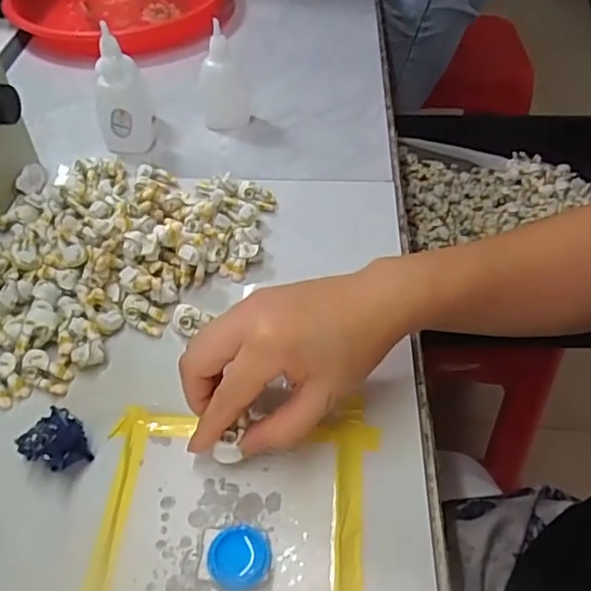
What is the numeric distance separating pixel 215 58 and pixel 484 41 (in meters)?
0.854

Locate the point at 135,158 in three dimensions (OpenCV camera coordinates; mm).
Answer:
(-144, -123, 522)

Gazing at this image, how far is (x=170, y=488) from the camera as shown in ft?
1.025

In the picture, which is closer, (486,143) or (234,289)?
(234,289)

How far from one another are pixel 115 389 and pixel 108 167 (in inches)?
8.29

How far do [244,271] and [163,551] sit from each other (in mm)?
193

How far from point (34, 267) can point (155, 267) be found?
0.298 ft

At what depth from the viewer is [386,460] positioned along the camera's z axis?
0.327m

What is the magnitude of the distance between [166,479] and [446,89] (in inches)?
42.73

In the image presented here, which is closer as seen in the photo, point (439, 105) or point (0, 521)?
point (0, 521)

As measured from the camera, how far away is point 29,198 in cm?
45.4

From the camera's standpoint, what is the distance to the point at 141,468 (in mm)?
321

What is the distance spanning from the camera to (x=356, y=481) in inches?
12.48

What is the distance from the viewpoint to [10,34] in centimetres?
69.0

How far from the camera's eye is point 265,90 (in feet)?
1.895

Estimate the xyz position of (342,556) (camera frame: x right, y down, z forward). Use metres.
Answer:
(0.023, 0.128, 0.288)

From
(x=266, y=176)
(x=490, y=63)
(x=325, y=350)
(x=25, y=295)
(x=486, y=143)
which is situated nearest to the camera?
(x=325, y=350)

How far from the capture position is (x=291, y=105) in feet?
1.874

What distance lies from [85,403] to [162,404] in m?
0.048

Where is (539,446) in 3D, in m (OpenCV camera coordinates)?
(0.509, 0.314, 1.214)

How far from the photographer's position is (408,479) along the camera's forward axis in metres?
0.321

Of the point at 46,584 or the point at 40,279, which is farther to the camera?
the point at 40,279

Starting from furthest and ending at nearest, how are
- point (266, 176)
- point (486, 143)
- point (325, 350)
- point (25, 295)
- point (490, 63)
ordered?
point (490, 63) > point (486, 143) > point (266, 176) > point (25, 295) > point (325, 350)
